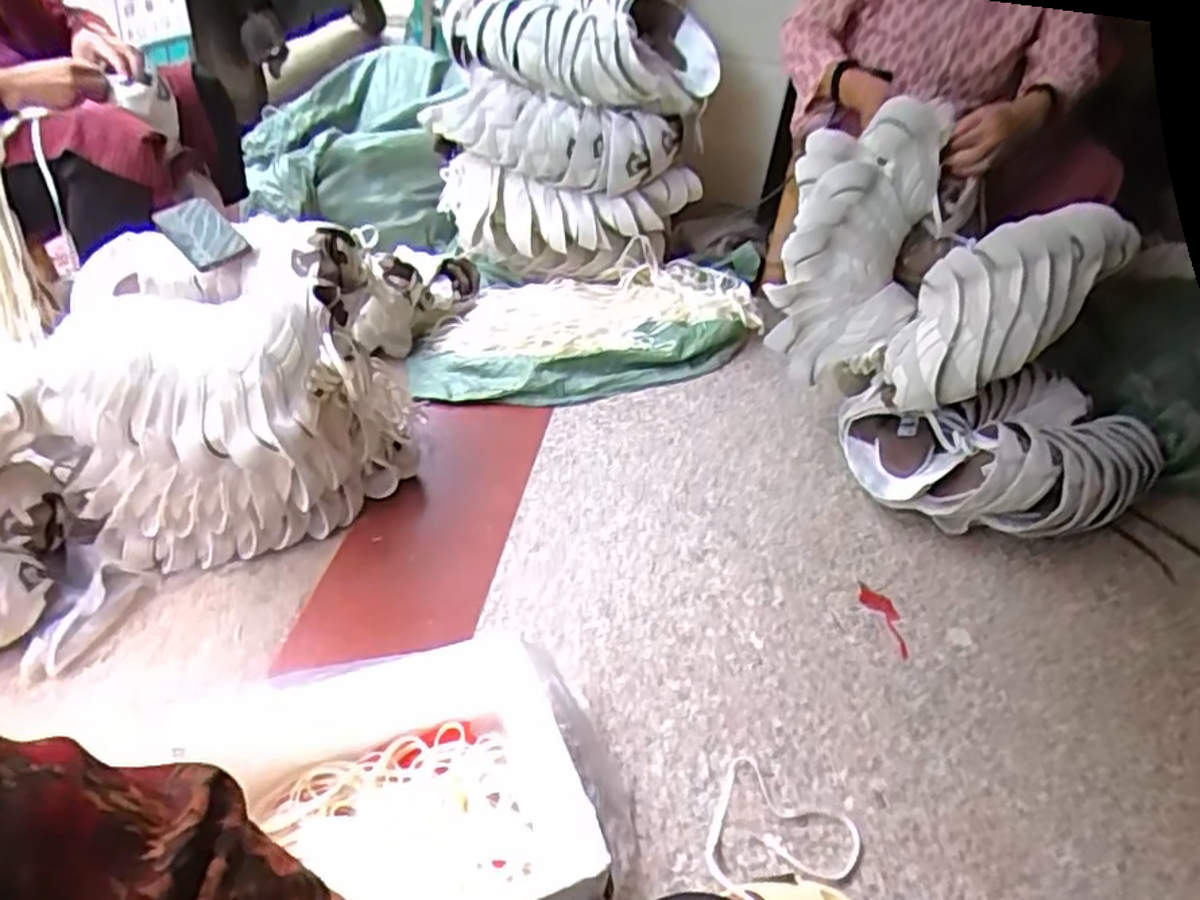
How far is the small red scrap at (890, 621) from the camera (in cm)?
108.9
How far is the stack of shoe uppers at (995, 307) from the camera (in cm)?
116.0
